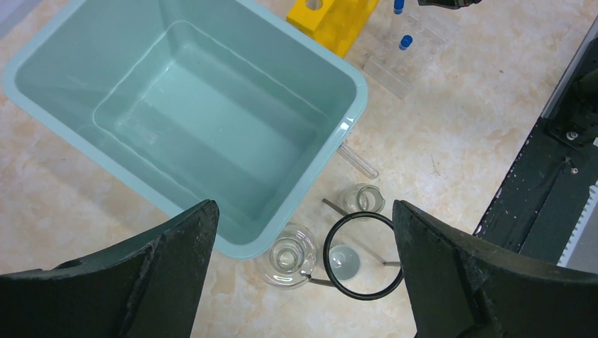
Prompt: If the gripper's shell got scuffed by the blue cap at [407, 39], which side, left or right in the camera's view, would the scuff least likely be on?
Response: Left

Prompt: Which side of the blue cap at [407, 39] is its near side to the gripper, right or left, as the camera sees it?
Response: Left

